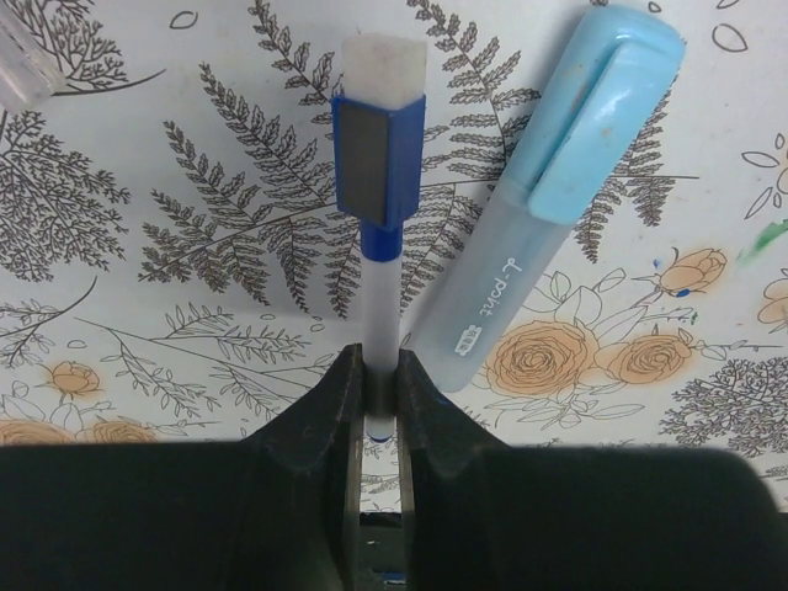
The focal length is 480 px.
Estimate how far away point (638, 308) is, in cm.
15.9
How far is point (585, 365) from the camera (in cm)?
17.7
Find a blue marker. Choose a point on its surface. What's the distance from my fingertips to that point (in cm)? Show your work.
Where the fingertips would meet: pixel (379, 358), depth ≈ 14.9 cm
Blue marker: pixel (619, 64), depth ≈ 9.7 cm
Ahead = object depth − fingertip depth = 9.7 − 14.9 = -5.2 cm
Right of the fingertips ≈ 4.9 cm
Down from the fingertips ≈ -6.6 cm
Straight-line distance = √(ahead² + right² + down²) = √((-5.2)² + 4.9² + (-6.6)²) = 9.7 cm
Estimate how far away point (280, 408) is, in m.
0.193
